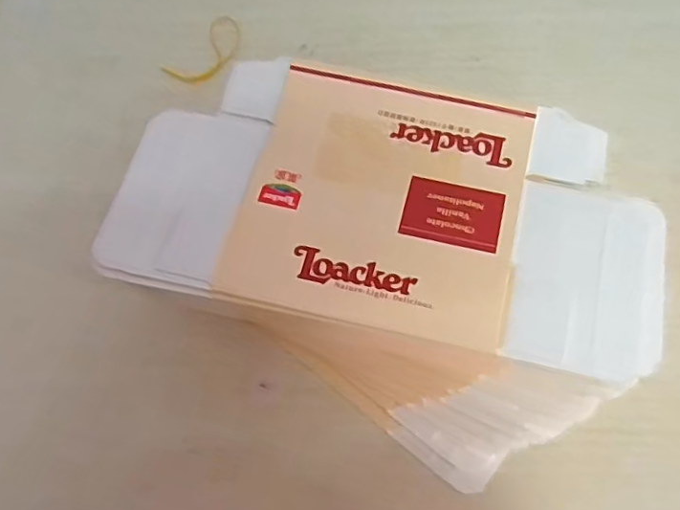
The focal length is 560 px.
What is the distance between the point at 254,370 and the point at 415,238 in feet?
0.361

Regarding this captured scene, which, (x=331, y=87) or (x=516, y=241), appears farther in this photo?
(x=331, y=87)

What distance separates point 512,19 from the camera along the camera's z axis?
0.318m

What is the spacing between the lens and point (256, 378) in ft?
0.876

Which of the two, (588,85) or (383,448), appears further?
(588,85)

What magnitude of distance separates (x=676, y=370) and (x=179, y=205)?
8.98 inches

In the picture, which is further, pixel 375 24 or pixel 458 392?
pixel 375 24

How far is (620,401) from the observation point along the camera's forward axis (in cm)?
24.7

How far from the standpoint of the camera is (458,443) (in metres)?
0.244

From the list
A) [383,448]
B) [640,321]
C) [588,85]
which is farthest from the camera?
[588,85]

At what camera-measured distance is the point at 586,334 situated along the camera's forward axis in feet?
0.607

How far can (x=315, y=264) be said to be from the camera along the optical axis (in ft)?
0.662

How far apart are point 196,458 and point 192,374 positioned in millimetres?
37

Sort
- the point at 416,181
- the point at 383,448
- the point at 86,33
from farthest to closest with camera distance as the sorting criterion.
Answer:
1. the point at 86,33
2. the point at 383,448
3. the point at 416,181

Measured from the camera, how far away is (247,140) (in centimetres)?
22.7

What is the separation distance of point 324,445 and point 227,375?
0.055 metres

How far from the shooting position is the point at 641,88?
29.3 centimetres

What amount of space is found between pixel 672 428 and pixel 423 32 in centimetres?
24.4

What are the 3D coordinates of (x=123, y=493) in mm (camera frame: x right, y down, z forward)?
(-95, 106, 259)

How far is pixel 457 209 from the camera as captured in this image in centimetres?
20.7

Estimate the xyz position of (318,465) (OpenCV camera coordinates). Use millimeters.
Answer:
(-9, 94, 253)

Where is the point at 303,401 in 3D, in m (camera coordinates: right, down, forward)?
(-0.016, 0.067, 0.261)
